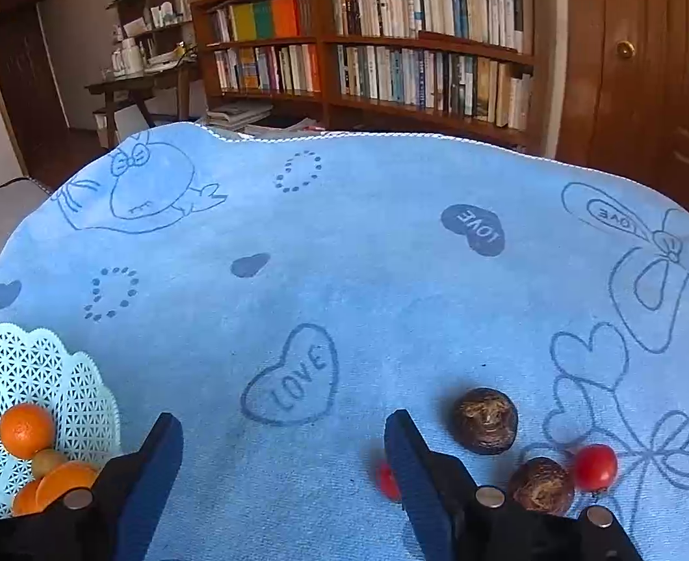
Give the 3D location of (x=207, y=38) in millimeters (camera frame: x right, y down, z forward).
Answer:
(-640, -1261, 1695)

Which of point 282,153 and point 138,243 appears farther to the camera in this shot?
point 282,153

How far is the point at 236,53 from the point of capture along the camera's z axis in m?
1.681

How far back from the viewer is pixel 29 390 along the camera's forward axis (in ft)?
0.673

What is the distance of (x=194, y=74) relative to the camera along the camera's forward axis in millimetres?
1798

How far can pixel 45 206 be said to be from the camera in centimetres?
32.6

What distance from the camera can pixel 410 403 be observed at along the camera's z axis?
0.232 meters

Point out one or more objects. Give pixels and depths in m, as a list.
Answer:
- blue towel [352, 290]: 0.305 m

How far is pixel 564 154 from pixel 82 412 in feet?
4.904

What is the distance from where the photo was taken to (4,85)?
3.202 metres

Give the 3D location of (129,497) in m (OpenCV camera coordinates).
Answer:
(-0.045, 0.046, 0.067)

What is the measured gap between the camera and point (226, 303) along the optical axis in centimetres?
29.8

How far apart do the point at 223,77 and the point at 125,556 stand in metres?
2.153

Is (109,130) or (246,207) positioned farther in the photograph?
(109,130)

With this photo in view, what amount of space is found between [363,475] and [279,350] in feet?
0.337

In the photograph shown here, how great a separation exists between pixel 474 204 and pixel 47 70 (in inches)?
231.16

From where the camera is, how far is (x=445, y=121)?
1.249 metres

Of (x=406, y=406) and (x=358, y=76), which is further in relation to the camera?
(x=358, y=76)
